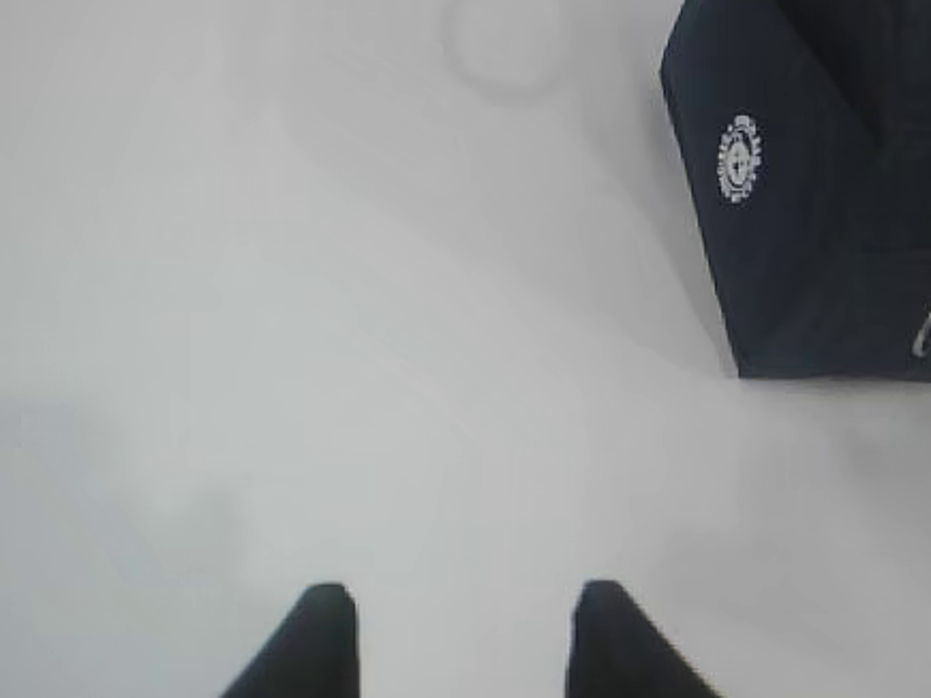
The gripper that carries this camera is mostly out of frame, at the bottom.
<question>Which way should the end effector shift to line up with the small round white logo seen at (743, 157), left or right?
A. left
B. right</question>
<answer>B</answer>
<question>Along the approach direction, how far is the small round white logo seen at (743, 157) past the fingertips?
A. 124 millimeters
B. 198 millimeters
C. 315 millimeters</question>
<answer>C</answer>
